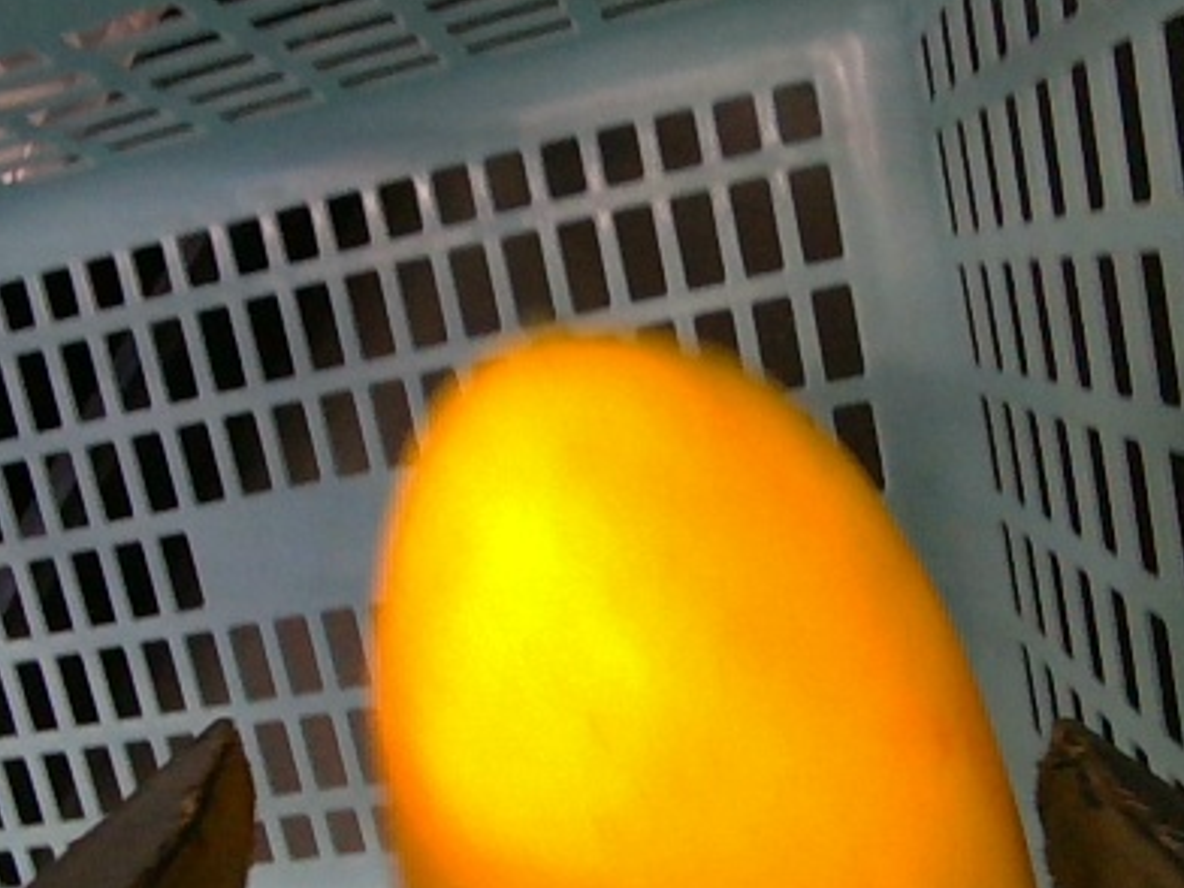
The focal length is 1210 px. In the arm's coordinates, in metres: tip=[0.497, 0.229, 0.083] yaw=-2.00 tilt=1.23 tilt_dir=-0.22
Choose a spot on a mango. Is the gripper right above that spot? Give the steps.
Mango: at (690, 738)
Going straight down, the gripper lands at: (615, 749)
Gap right in the image ~ 0.012 m
Gap up in the image ~ -0.007 m
Image right, in the arm's axes = (cos(yaw), sin(yaw)) = (cos(-2.00), sin(-2.00)) = (-0.416, -0.909)
Image up, in the arm's axes = (-sin(yaw), cos(yaw)) = (0.909, -0.416)
Move = gap right * image right + gap up * image up = 0.012 * (-0.416, -0.909) + (-0.007) * (0.909, -0.416) = (-0.011, -0.008) m
Target = tip + move = (0.497, 0.229) + (-0.011, -0.008) = (0.486, 0.221) m
Length of the move = sqrt((-0.011)**2 + (-0.008)**2) = 0.014 m
Lined up (within 0.02 m)? 0.014 < 0.02, so yes
